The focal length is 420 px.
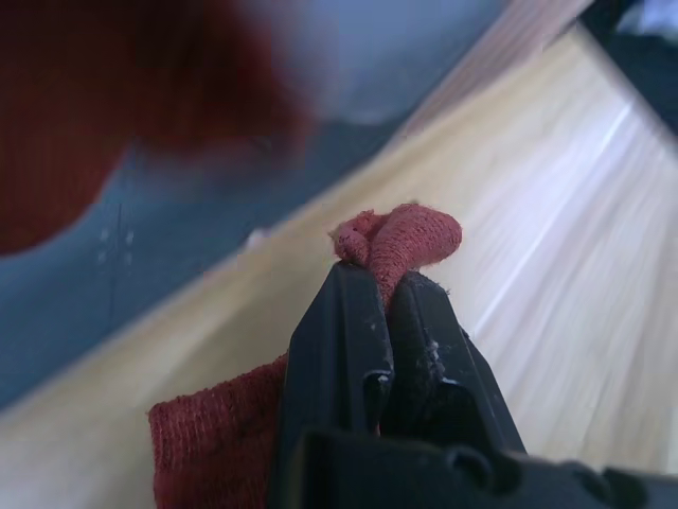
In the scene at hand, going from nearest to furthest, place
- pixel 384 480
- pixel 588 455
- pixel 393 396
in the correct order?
1. pixel 384 480
2. pixel 393 396
3. pixel 588 455

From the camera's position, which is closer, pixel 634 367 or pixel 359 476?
pixel 359 476

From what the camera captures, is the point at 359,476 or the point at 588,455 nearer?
the point at 359,476

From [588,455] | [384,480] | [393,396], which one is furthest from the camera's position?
[588,455]

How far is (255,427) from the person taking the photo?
0.261 ft

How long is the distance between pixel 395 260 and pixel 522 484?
4.6 centimetres

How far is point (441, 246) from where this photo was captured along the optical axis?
101 millimetres

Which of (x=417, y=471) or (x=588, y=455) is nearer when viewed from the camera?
(x=417, y=471)

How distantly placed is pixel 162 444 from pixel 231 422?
0.50 inches

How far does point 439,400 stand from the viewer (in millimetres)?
63

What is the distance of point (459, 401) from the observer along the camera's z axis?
0.204 ft

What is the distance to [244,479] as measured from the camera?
0.246 ft

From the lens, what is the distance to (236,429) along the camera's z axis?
0.258 feet

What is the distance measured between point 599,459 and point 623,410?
3.6 centimetres

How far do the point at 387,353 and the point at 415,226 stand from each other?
4.1cm

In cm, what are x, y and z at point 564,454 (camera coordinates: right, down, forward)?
(11.3, 10.1, 20.8)

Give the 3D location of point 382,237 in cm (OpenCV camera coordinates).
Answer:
(0.9, -0.4, 9.2)

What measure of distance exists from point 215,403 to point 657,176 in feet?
1.37

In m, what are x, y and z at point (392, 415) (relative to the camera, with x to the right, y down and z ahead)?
(0.009, 0.026, 0.068)

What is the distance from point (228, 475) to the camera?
7.6 centimetres

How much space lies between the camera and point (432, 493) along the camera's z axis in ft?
0.15

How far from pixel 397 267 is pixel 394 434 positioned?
32mm

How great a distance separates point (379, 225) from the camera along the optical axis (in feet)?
0.33
